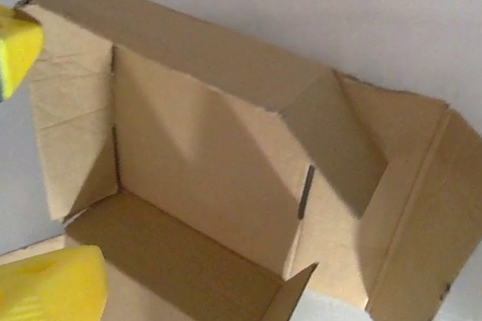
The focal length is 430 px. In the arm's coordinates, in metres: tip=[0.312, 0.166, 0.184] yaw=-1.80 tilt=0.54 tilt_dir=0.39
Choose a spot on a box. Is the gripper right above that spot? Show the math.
Box: pixel (227, 148)
Where the gripper would land: (379, 173)
Gap right in the image ≈ -0.089 m
Gap up in the image ≈ 0.008 m
Image right, in the arm's axes = (cos(yaw), sin(yaw)) = (cos(-1.80), sin(-1.80)) = (-0.227, -0.974)
Image up, in the arm's axes = (-sin(yaw), cos(yaw)) = (0.974, -0.227)
Move = gap right * image right + gap up * image up = -0.089 * (-0.227, -0.974) + 0.008 * (0.974, -0.227) = (0.028, 0.085) m
New position = tip + move = (0.312, 0.166) + (0.028, 0.085) = (0.340, 0.251) m
Length of the move = sqrt(0.028^2 + 0.085^2) = 0.089 m
Lined up (within 0.02 m)? 0.089 >= 0.02, so no
